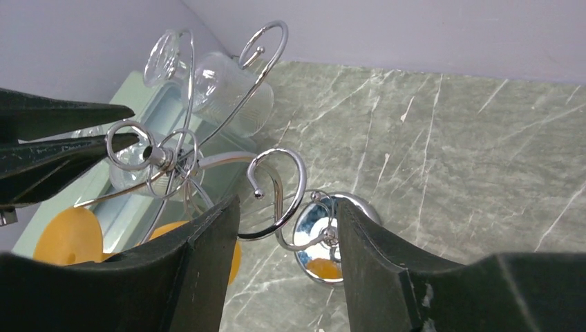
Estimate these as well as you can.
| viewer distance to the point at (x=542, y=167) | 37.9 cm |
| additional distance the point at (x=490, y=77) beyond the point at (x=63, y=182) | 25.1 cm |
| farther one between the point at (x=120, y=261) and the point at (x=500, y=240) | The point at (x=500, y=240) |
| depth of the point at (x=261, y=199) | 58.1 cm |
